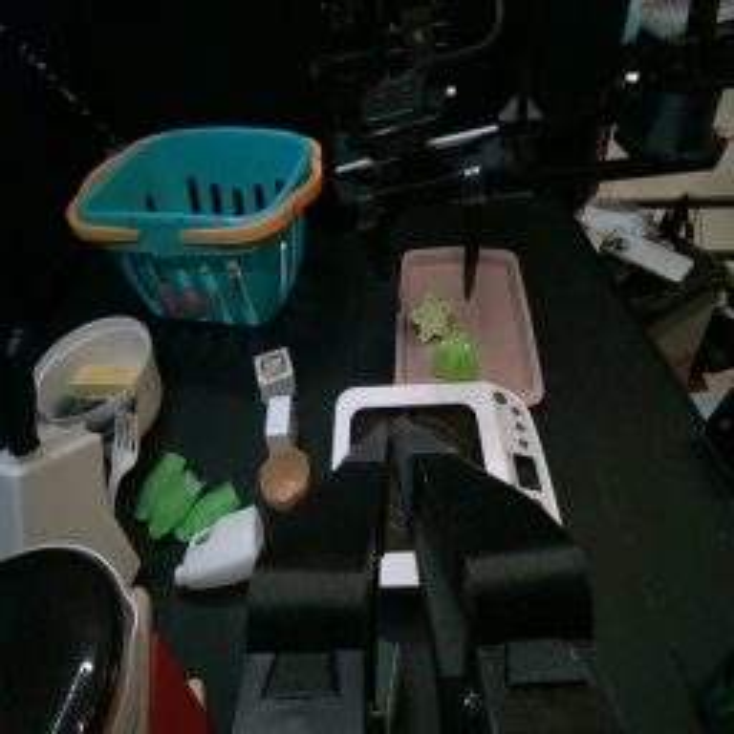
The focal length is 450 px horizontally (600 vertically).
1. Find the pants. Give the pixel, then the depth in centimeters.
no pants in this image
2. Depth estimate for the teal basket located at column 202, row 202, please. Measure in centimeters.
57.4 cm
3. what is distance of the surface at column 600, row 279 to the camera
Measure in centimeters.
52.3 cm
